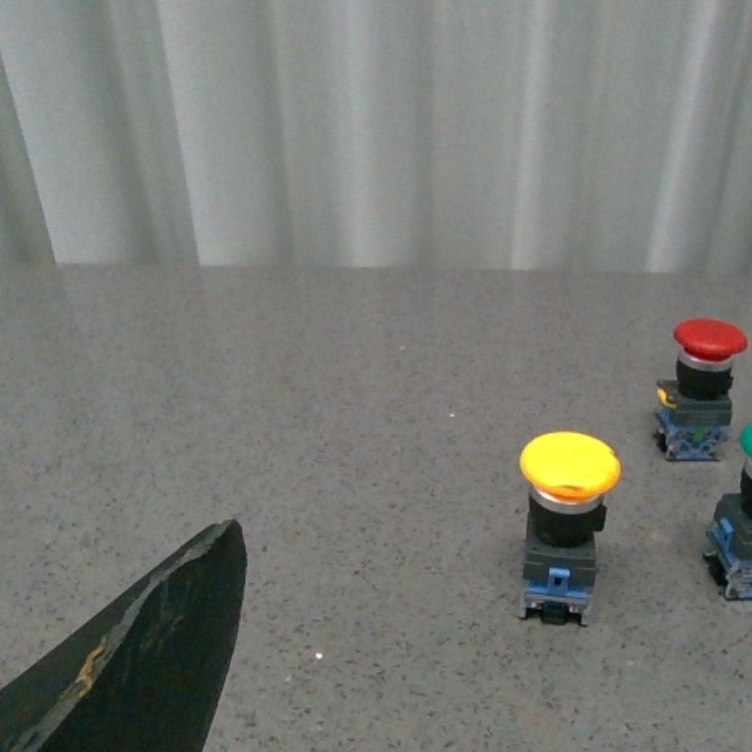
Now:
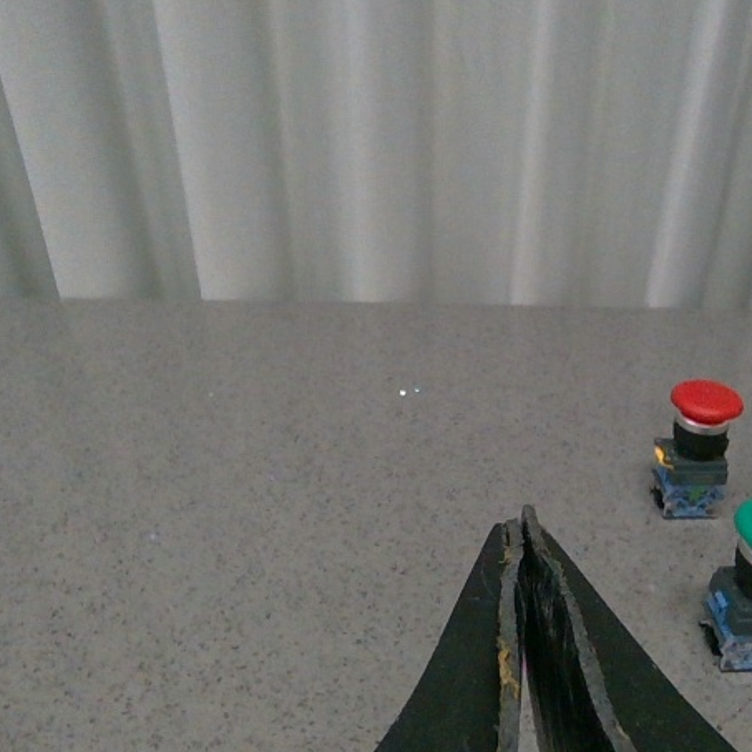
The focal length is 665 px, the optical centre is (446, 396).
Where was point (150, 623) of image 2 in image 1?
[144, 555]
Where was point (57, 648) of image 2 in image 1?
[49, 578]
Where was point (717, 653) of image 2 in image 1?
[723, 582]
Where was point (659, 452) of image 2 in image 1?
[662, 392]
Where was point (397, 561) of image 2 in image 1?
[396, 499]
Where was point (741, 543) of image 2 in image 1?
[746, 464]
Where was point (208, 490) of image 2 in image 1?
[204, 435]
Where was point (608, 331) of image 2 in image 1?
[609, 293]
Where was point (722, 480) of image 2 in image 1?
[726, 420]
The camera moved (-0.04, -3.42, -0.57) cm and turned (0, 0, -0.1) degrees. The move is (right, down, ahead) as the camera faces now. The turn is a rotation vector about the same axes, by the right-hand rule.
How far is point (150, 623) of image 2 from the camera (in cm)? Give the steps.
Same point in image 1: (144, 555)
Lens distortion: small
With the camera's turn undone = (144, 555) rotated by (0, 0, 0.1) degrees = (144, 554)
Shift in y = 554 - 623 = -69 px
Pixels from centre = 554 - 396 = 158 px
Depth = (focal length · move down - pixels from centre · move ahead) / shift = (665 · (-3.42) - 158 · (-0.57)) / (-69) = (-2274.3 - (-90.06)) / (-69) = -2184.24 / (-69) = 31.7 cm
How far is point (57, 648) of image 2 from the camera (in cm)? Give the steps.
Same point in image 1: (49, 578)
Lens distortion: small
With the camera's turn undone = (49, 578) rotated by (0, 0, 0.1) degrees = (49, 577)
Shift in y = 577 - 648 = -71 px
Pixels from centre = 577 - 396 = 181 px
Depth = (focal length · move down - pixels from centre · move ahead) / shift = (665 · (-3.42) - 181 · (-0.57)) / (-71) = (-2274.3 - (-103.17)) / (-71) = -2171.13 / (-71) = 30.6 cm
